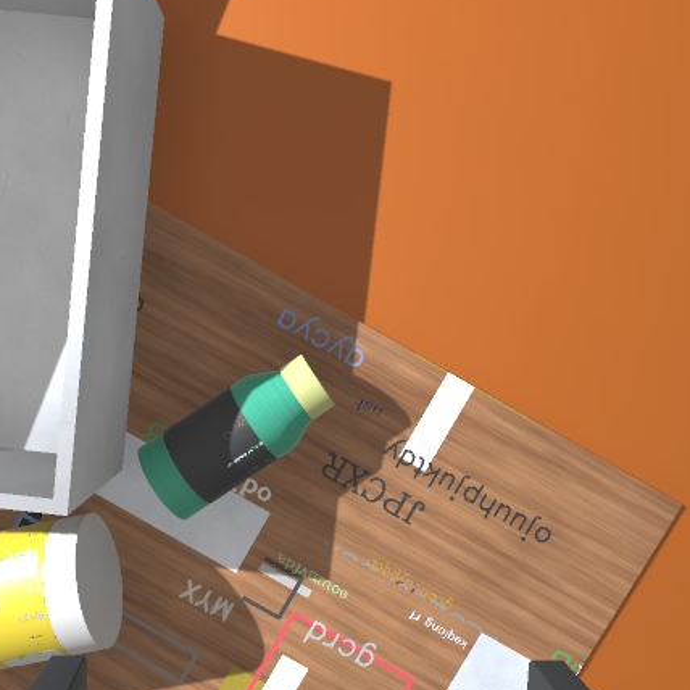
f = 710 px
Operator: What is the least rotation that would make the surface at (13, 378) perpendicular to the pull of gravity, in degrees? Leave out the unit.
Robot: 0
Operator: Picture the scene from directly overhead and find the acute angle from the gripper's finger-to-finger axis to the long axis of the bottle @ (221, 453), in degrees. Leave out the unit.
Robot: 35
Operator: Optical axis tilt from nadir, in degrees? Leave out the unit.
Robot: 4
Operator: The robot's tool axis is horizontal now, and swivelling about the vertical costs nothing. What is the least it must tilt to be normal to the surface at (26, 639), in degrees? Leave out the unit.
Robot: 69
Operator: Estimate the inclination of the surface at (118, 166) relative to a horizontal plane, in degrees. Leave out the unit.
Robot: 90
